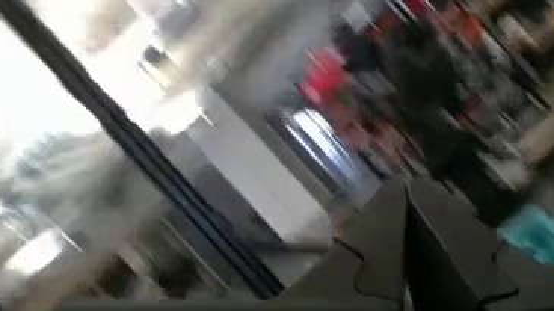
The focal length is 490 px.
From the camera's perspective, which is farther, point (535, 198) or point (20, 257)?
point (20, 257)

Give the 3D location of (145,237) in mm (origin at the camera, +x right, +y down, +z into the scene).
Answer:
(-1012, 640, 4117)

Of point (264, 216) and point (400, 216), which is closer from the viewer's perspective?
point (400, 216)

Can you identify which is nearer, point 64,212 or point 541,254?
point 541,254

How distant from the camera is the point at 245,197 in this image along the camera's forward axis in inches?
162.67

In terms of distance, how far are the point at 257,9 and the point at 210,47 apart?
1.484 ft

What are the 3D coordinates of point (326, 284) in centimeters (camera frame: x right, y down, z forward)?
(0.6, 1.6, 6.2)

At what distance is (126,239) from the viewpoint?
13.598ft

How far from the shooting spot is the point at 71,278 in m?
4.049

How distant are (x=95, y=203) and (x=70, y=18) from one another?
59.00 inches

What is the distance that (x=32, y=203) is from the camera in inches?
157.68

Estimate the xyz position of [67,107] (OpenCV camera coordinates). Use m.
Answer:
(-1.472, -0.348, 3.716)

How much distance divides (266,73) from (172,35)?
0.732m

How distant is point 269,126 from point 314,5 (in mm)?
985

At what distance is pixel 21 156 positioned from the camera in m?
3.829

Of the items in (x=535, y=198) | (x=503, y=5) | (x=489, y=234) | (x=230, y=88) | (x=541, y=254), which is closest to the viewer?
(x=489, y=234)

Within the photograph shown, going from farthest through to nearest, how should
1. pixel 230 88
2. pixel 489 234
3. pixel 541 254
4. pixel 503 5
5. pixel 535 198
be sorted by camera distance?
1. pixel 230 88
2. pixel 503 5
3. pixel 535 198
4. pixel 541 254
5. pixel 489 234

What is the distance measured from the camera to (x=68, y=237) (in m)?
4.103

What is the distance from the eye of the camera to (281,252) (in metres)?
0.812

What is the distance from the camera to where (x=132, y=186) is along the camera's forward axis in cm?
409.1

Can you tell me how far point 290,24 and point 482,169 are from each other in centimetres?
308.2

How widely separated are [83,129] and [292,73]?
5.265ft

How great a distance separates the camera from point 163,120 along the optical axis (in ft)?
12.706
